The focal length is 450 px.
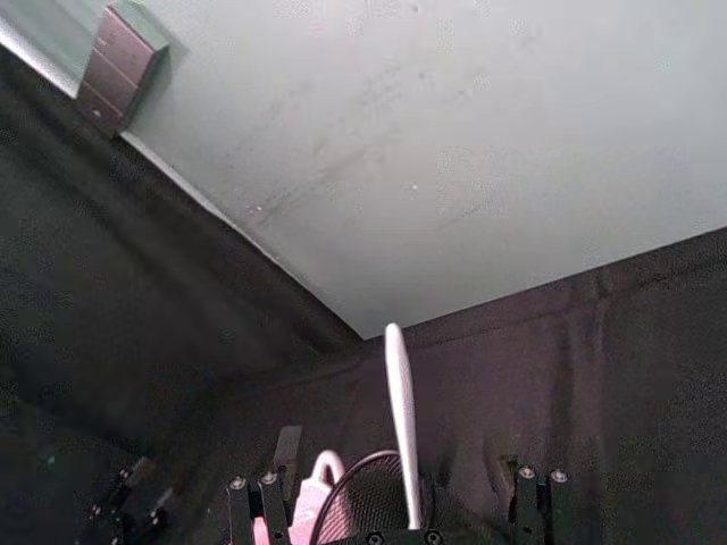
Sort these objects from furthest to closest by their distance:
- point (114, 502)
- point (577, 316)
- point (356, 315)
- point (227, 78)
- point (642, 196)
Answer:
1. point (356, 315)
2. point (227, 78)
3. point (642, 196)
4. point (114, 502)
5. point (577, 316)

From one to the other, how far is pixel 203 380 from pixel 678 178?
94.4 centimetres

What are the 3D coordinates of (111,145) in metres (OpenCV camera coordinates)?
(-0.493, -0.250, 0.871)

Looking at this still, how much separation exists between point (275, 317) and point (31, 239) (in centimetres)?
49.0

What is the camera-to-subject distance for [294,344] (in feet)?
3.472

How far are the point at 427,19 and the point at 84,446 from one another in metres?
0.926

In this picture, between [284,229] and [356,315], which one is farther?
[356,315]

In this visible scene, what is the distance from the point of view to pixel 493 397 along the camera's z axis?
38.5 centimetres

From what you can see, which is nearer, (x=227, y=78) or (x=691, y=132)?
(x=691, y=132)

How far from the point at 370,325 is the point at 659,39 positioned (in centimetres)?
77.3

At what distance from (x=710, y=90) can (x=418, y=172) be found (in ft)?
1.271

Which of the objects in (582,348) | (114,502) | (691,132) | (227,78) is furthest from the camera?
(227,78)

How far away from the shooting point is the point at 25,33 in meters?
0.780

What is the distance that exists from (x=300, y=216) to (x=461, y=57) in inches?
17.36

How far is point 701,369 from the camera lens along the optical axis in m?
0.278

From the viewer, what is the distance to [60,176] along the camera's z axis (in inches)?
33.44

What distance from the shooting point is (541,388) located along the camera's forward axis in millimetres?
354

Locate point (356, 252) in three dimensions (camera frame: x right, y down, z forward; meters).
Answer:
(-0.014, -0.043, 0.925)

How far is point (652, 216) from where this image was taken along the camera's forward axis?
0.661 metres

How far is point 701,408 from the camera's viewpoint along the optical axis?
0.265 m

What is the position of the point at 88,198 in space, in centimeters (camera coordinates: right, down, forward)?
(-53.9, -14.8, 87.0)

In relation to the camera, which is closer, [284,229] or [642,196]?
[642,196]

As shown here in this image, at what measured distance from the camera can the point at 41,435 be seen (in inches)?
31.06
